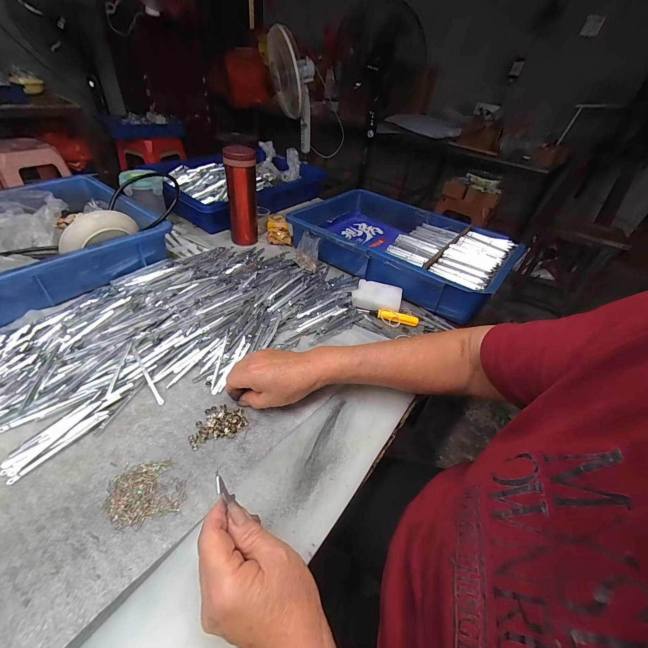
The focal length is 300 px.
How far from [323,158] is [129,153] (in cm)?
113.8

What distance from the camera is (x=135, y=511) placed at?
0.276m

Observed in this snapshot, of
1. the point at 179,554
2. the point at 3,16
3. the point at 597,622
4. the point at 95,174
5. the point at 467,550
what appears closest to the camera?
the point at 597,622

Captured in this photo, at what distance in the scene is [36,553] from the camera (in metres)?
0.247

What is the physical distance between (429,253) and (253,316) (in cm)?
36.1

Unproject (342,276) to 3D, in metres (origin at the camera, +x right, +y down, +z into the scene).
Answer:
(0.037, -0.096, 0.609)

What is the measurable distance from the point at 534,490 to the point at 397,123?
1.817 m

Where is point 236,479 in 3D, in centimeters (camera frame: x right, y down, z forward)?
(-8.8, 15.5, 30.3)

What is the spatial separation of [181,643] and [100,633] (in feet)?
0.192

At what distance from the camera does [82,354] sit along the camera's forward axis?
0.375m

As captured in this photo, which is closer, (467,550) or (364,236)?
(467,550)

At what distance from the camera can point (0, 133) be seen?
4.734ft

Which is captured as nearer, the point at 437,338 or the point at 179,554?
the point at 179,554

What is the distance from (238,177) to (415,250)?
37.2 cm

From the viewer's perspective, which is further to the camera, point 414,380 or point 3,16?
point 3,16

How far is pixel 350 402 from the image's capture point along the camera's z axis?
378mm

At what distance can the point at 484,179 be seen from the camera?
1431 millimetres

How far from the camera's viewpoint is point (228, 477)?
304mm

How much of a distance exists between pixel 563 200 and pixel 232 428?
1.957 m

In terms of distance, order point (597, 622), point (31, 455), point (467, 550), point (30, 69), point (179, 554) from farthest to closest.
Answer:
point (30, 69) > point (31, 455) > point (179, 554) > point (467, 550) > point (597, 622)

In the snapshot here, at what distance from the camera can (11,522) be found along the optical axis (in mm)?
261

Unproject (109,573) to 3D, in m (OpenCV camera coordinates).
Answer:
(-0.172, 0.200, 0.243)

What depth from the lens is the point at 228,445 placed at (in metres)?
0.330
